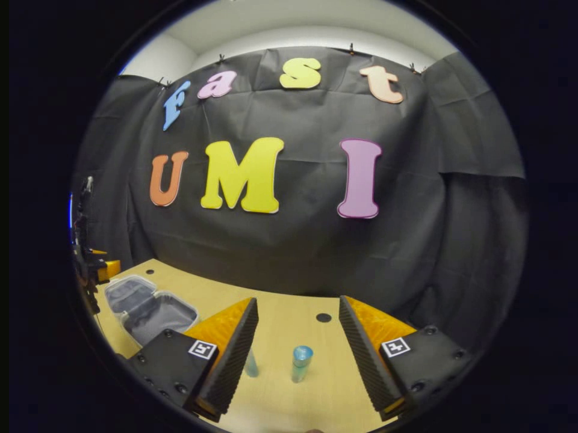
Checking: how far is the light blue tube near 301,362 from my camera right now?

267 mm

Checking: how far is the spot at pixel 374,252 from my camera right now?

713 mm

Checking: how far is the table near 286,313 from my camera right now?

624 mm

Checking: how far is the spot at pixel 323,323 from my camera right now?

569 mm

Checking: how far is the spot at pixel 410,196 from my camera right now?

685 mm

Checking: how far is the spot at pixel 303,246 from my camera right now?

737 mm

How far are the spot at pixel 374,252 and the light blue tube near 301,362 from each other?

566 mm

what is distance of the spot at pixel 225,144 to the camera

761 mm

